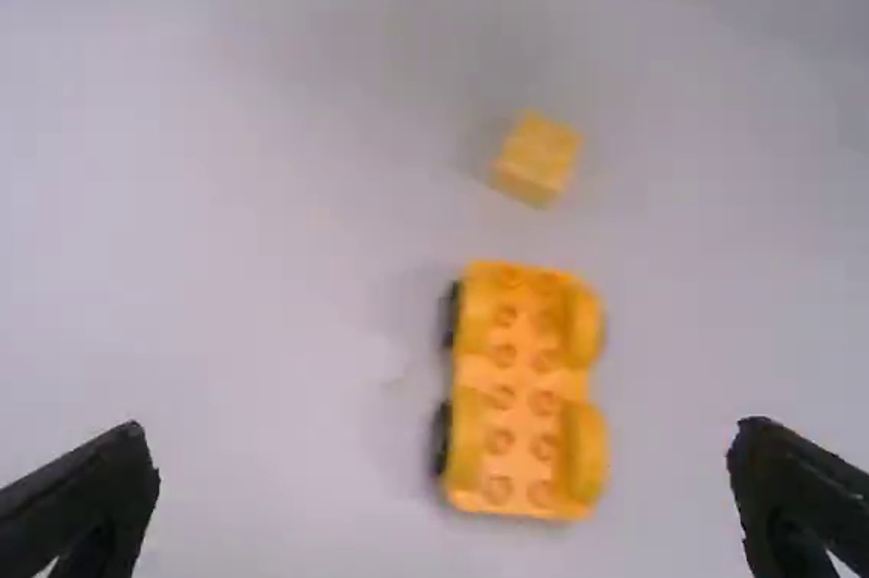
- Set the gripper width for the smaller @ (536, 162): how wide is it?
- It's about 3.4 centimetres across.
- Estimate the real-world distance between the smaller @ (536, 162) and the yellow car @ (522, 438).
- It's about 12.5 centimetres.
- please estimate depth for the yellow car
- The depth is 21.4 centimetres.
